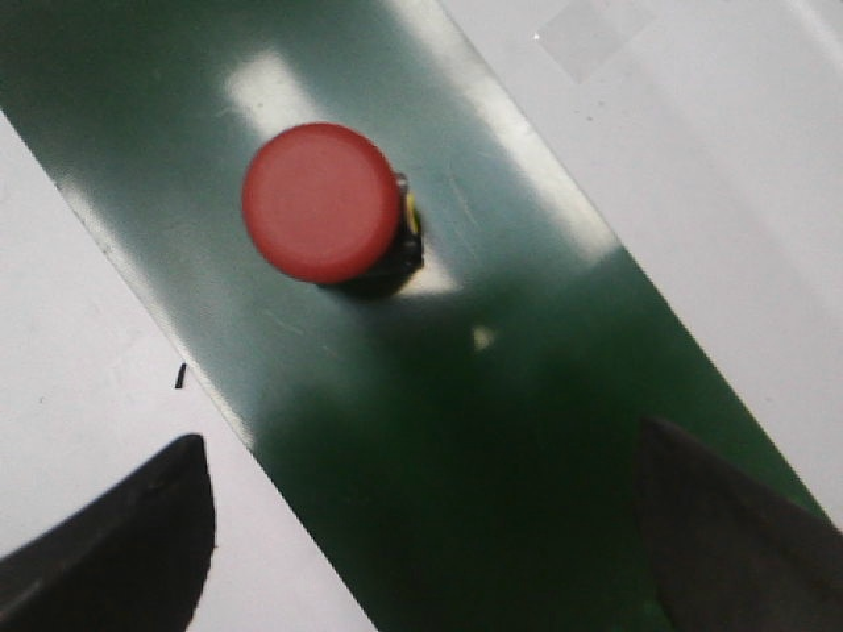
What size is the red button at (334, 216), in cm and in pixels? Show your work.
Physical span: about 3.0 cm
Opposite edges: (264, 146), (377, 259)
Apparent span = sqrt((377 - 264)^2 + (259 - 146)^2) = 160 px
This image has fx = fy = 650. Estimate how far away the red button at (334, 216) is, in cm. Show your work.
Distance from the camera = focal length * physical span / apparent span = 650 * 3.0 / 160 = 12.2 cm
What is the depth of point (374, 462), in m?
0.227
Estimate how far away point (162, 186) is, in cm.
23.4
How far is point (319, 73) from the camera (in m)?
0.234
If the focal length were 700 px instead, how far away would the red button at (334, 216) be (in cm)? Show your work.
Distance from the camera = focal length * physical span / apparent span = 700 * 3.0 / 160 = 13.1 cm
